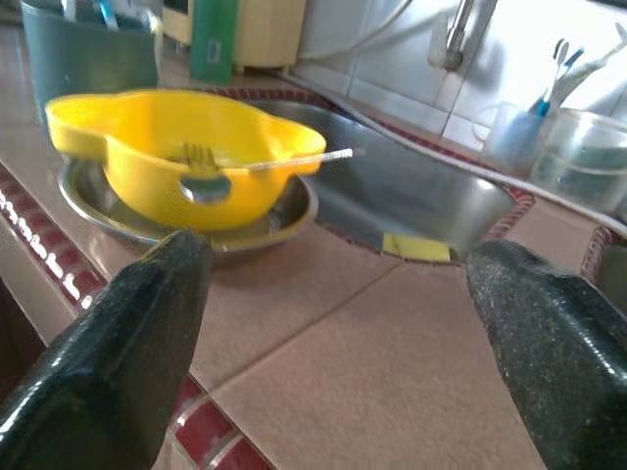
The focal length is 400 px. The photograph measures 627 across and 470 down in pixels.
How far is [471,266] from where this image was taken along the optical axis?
101mm

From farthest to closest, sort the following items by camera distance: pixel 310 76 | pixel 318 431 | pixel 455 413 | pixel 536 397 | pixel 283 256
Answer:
pixel 310 76 → pixel 283 256 → pixel 455 413 → pixel 318 431 → pixel 536 397

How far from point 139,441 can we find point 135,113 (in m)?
0.223

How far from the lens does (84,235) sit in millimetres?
220

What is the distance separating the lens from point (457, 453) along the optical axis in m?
0.157

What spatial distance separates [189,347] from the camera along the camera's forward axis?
0.084 m

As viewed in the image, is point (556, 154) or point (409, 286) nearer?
point (409, 286)

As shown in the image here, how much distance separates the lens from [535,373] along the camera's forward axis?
7.2cm

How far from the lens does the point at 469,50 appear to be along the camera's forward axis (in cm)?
57.3

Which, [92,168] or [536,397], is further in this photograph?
[92,168]

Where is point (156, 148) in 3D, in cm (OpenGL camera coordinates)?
(-10.4, 5.4, -26.0)

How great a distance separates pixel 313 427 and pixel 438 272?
15.3 cm

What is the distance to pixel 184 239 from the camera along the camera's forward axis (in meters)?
0.090

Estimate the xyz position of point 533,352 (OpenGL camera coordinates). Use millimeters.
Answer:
(41, -23, -73)

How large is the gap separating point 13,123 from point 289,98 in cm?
40.8

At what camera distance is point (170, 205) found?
0.196 m

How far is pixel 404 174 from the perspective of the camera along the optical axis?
23.22 inches

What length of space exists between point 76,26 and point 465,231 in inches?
19.01

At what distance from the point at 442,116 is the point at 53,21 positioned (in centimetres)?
53.3

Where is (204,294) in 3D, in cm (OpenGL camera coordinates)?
(-2.6, -1.6, -9.4)

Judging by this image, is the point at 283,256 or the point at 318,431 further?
the point at 283,256

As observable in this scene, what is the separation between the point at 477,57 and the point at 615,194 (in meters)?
0.270

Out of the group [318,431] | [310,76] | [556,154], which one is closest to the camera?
[318,431]
